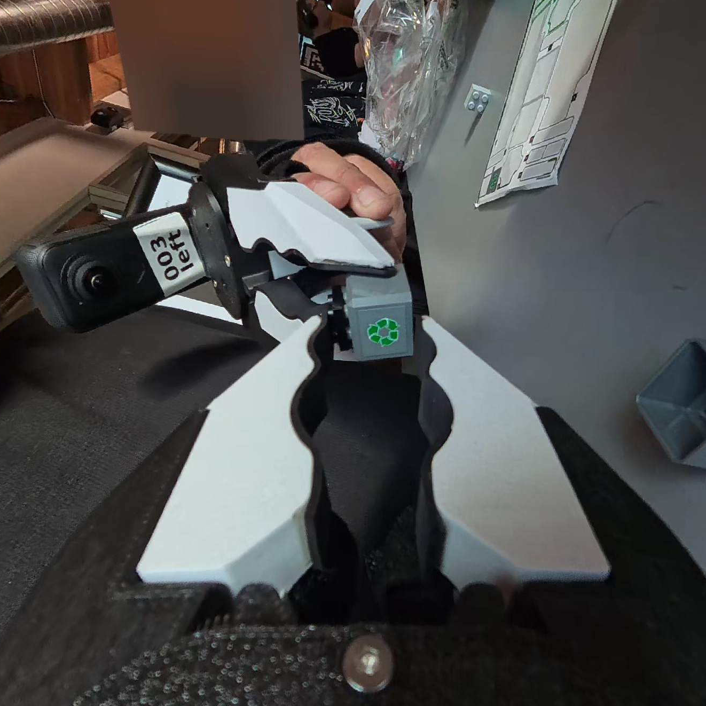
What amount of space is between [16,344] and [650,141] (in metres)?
0.376

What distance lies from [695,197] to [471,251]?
189 mm

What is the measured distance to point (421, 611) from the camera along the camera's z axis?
20.5 centimetres

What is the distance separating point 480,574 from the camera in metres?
0.064

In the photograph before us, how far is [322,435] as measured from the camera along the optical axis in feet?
0.916

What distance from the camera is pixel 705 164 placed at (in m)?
0.135

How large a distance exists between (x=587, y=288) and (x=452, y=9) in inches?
17.41

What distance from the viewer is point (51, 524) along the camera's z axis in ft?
0.699

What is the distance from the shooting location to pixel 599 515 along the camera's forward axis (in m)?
0.068

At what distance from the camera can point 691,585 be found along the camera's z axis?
0.188 ft

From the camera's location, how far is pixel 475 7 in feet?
1.541

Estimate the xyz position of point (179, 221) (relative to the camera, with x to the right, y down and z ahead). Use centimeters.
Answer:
(-9.4, -7.2, 24.4)

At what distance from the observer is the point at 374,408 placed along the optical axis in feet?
0.998

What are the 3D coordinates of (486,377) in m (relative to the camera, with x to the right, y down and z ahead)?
(0.032, 0.006, 0.101)

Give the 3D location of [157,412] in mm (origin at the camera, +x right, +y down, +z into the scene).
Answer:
(-120, 37, 272)

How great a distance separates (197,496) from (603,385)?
0.148m
